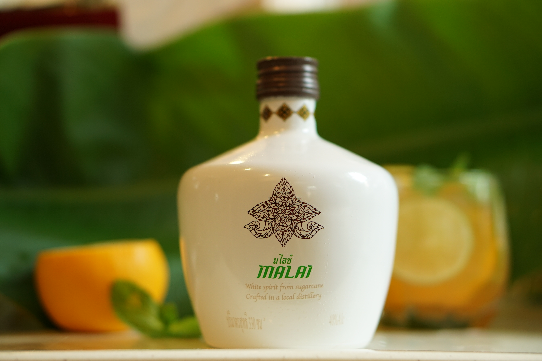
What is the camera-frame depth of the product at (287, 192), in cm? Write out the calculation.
Opposite edges: (287, 57), (287, 347)
True size across the line of sight ≈ 12.9 cm
Apparent size = 347 - 57 = 290 px
Focal length ≈ 1130 px
Depth = focal length · true size / apparent size = 1130 · 12.9 / 290 = 50.3 cm
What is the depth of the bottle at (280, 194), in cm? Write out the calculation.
Opposite edges: (291, 56), (291, 348)
True size across the line of sight ≈ 13.0 cm
Apparent size = 348 - 56 = 292 px
Depth = focal length · true size / apparent size = 1130 · 13.0 / 292 = 50.3 cm
